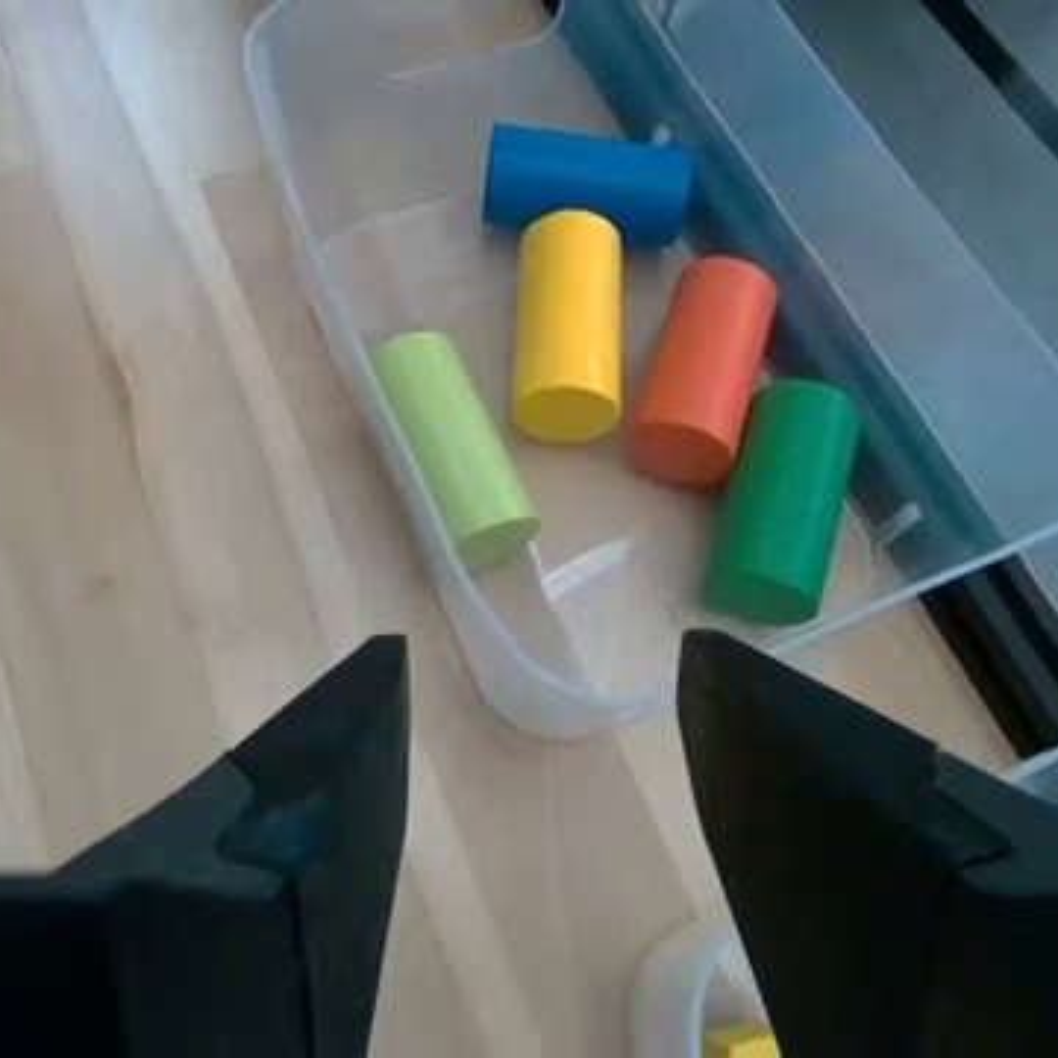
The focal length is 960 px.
Operator: Tell me how wide the yellow block @ 568,357 is.
Robot: 2.9 centimeters
Operator: I need the length of the yellow block @ 568,357.
Robot: 6.9 centimeters
